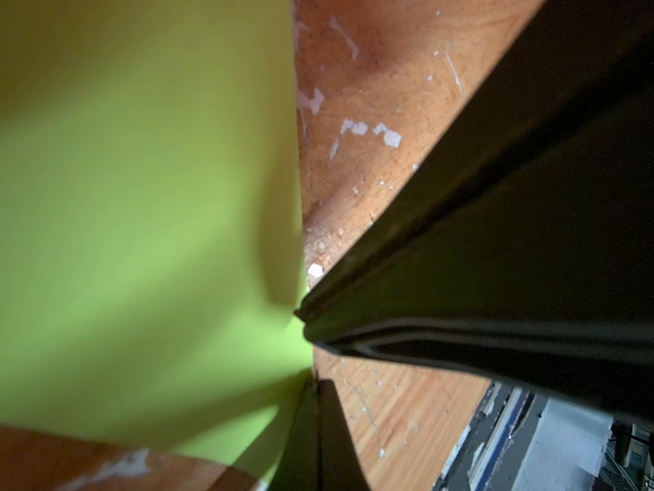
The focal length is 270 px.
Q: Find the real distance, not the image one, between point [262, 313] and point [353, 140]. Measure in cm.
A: 6.3
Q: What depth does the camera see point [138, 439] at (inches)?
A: 2.6
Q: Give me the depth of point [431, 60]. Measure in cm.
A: 12.1
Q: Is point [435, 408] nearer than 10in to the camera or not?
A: Yes
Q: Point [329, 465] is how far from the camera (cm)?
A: 6.3
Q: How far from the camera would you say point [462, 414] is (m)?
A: 0.169
